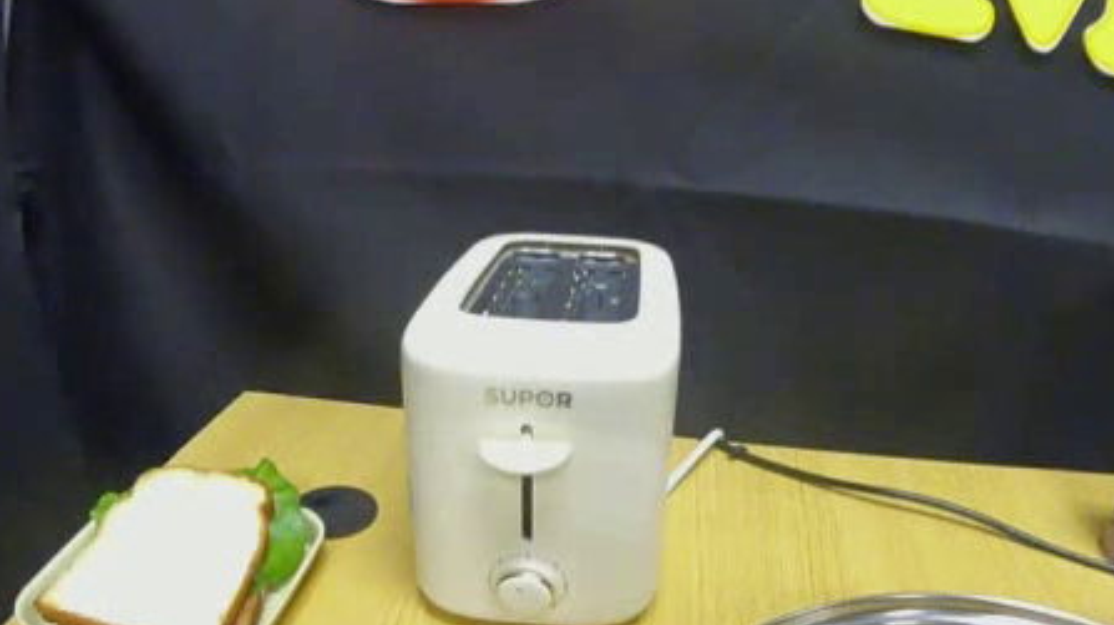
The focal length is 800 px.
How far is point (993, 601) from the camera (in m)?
0.302
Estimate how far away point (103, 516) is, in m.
0.335
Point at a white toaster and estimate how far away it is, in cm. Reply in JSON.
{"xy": [539, 344], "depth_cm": 31.7}
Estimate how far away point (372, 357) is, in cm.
60.9
